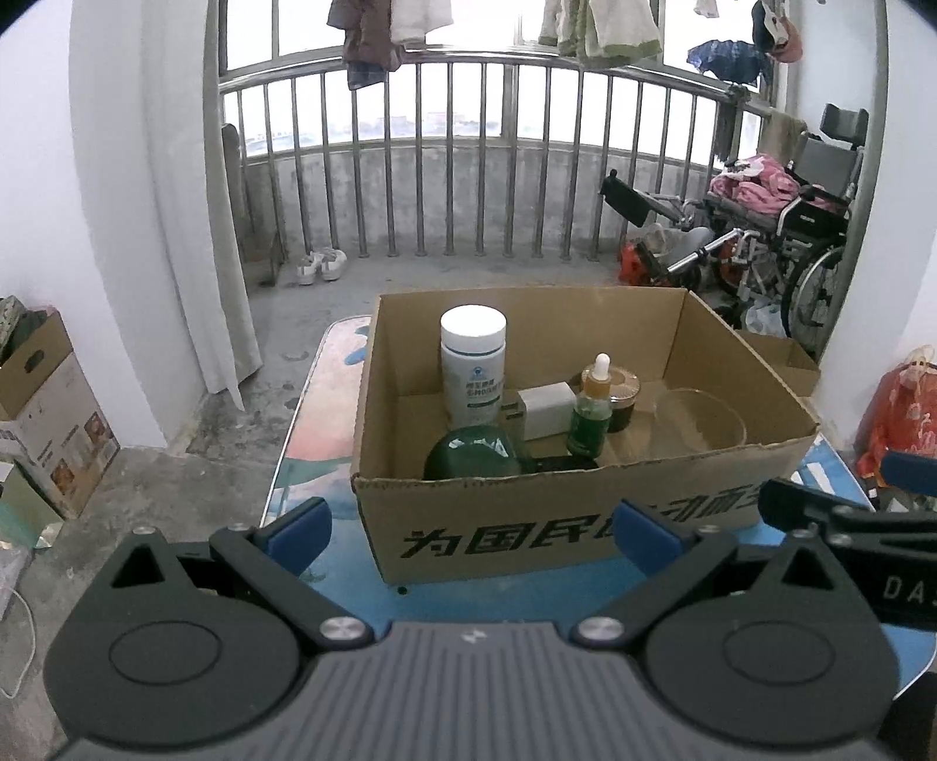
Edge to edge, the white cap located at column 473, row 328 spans 5.1 cm.
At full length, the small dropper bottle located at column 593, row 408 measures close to 8.9 cm.
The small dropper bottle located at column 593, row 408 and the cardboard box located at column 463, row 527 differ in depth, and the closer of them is the cardboard box.
